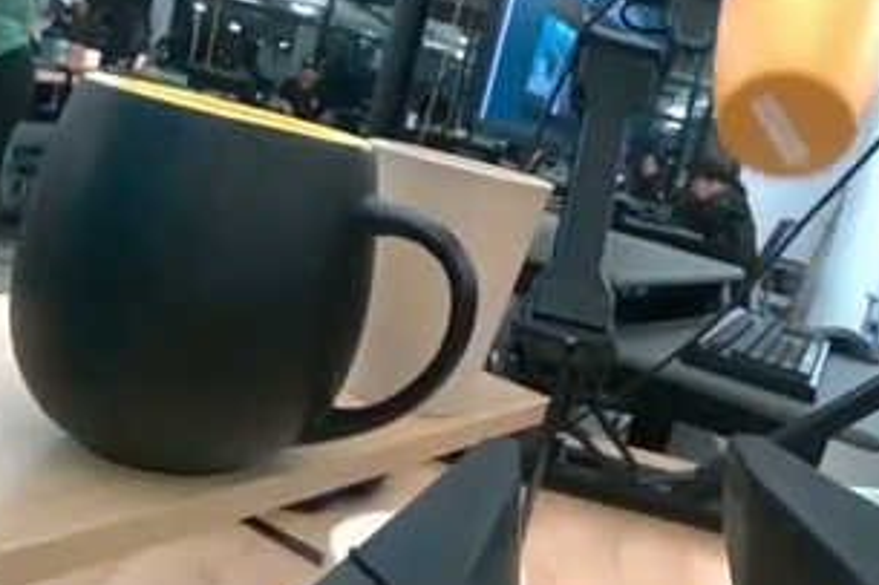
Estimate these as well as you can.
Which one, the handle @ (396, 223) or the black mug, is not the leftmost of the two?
the handle
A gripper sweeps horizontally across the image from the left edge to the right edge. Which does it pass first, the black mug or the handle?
the black mug
